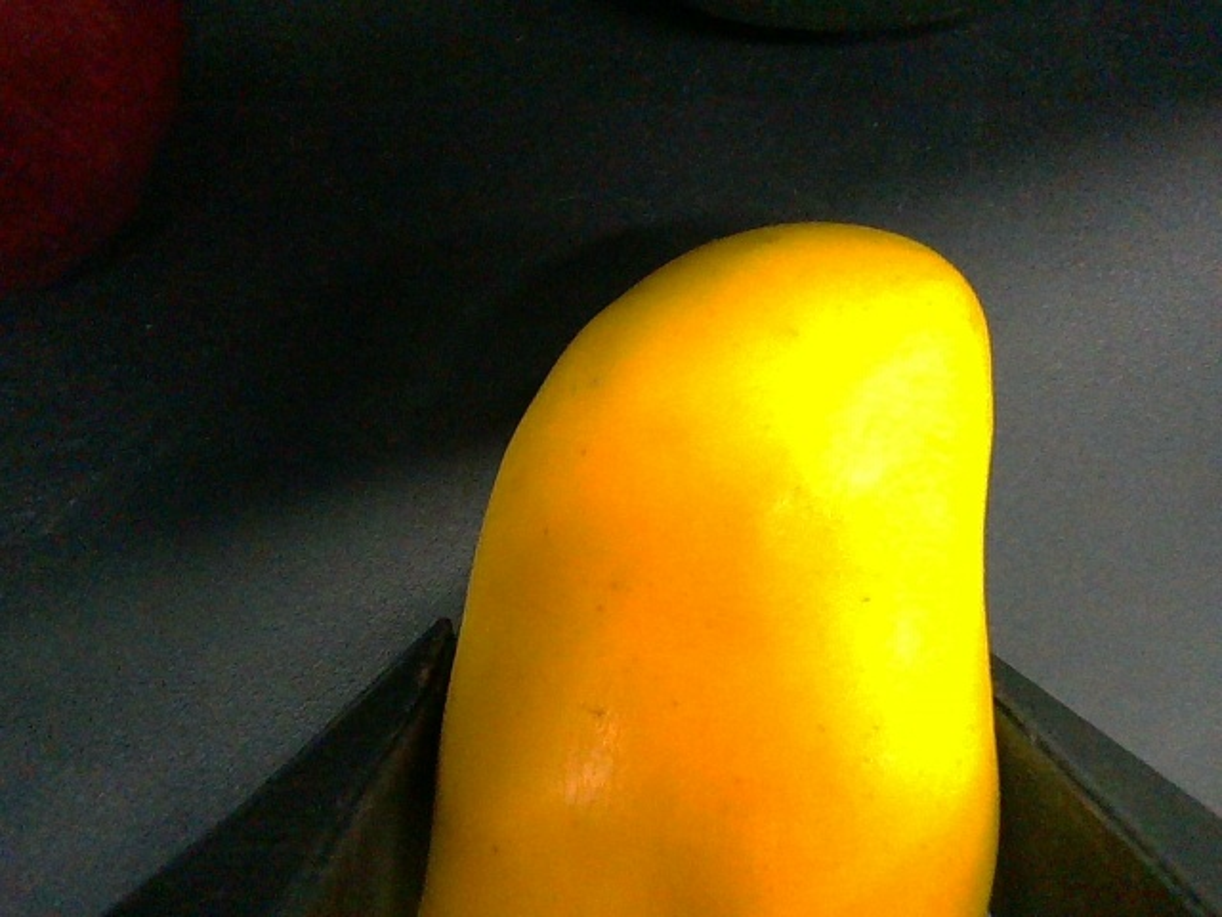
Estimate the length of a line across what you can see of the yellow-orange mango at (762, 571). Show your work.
True span ≈ 5.2 cm
Edges: (472, 571), (984, 571)
Span in the image = 984 - 472 = 512 px
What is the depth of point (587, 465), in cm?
7.2
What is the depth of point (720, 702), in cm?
6.6
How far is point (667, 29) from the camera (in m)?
0.127
